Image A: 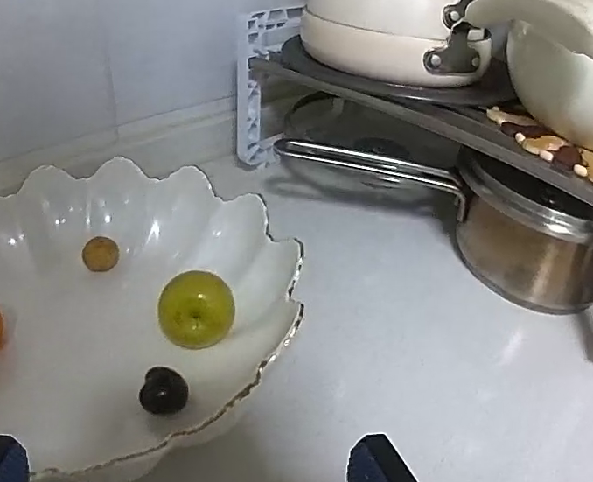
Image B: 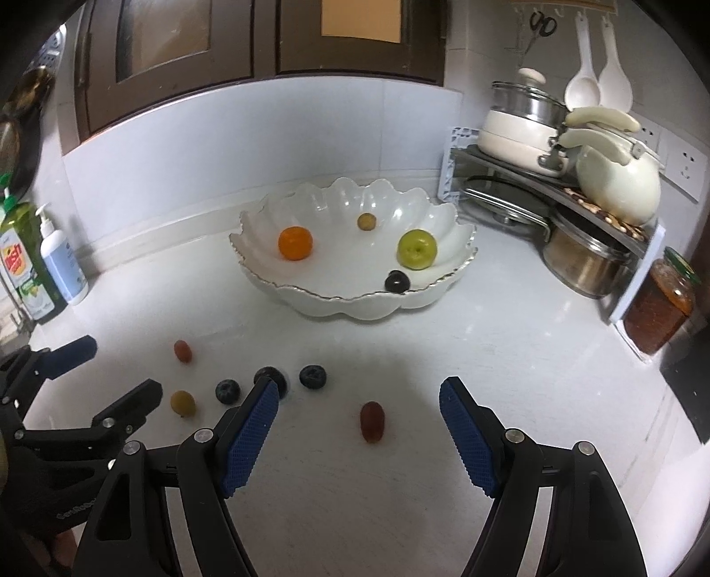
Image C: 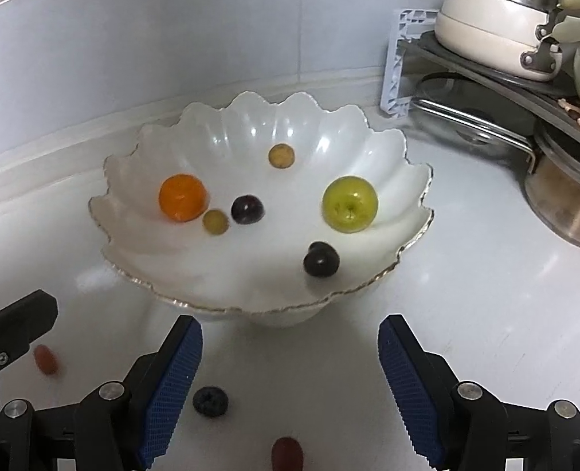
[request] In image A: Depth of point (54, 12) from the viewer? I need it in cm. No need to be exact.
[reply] 40 centimeters
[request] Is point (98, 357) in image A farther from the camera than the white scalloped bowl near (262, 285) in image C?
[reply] Yes
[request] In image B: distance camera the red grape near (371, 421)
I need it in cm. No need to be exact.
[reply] 19 centimeters
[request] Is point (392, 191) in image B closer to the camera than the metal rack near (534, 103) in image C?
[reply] No
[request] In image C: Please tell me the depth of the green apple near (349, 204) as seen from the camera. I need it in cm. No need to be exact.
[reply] 29 centimeters
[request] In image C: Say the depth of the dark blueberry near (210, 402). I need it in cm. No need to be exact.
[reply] 20 centimeters
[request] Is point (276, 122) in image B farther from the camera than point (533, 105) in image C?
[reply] Yes
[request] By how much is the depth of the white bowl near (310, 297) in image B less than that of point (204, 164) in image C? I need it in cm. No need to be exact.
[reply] 16 centimeters
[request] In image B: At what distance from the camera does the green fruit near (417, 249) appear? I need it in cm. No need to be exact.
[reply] 30 centimeters
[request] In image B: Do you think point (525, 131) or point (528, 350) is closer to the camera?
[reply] Point (528, 350)
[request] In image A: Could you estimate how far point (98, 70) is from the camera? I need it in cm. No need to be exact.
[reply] 45 centimeters
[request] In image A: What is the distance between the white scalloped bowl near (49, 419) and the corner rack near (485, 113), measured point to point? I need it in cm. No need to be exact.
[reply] 38 centimeters
